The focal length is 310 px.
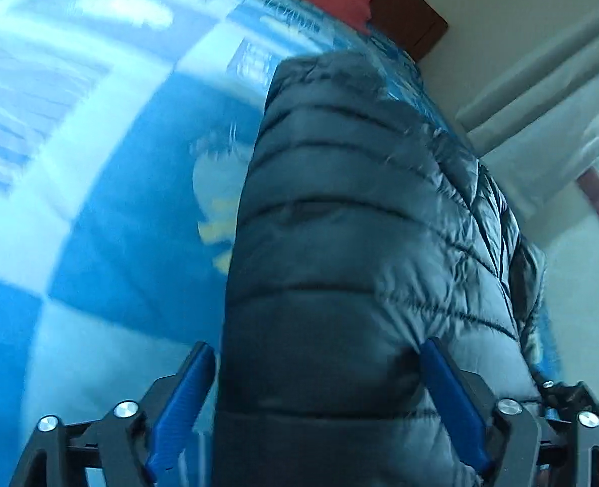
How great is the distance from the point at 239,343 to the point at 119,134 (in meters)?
0.161

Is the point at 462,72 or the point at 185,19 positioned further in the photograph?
the point at 462,72

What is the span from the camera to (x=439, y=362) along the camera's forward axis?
8.6cm

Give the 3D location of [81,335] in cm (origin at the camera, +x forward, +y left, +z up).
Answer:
(10.7, 9.7, -3.8)

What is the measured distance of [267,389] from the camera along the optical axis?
9.3 centimetres

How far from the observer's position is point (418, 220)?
12.8cm

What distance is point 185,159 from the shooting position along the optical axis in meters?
0.196

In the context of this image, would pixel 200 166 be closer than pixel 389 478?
No

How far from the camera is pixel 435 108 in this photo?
1071 mm

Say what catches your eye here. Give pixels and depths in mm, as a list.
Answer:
- bed (78, 209): 133 mm

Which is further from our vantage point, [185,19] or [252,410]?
[185,19]

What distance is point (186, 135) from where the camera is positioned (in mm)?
207

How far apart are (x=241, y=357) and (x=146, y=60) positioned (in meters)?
0.268

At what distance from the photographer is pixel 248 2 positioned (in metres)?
0.497

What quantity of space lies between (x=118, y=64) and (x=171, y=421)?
0.880ft

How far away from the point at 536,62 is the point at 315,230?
3.551 feet

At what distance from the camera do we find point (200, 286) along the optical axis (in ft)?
0.518

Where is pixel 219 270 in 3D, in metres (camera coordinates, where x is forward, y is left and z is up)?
(0.170, 0.046, -0.015)
